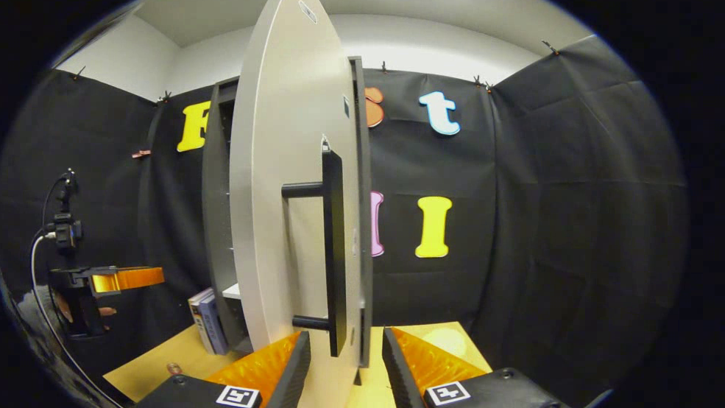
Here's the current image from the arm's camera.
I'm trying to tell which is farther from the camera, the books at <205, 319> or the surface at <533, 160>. The surface at <533, 160>
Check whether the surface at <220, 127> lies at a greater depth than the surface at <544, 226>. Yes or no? No
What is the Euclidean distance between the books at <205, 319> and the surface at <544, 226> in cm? 127.3 centimetres
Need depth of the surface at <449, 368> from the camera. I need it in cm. 7.7 centimetres
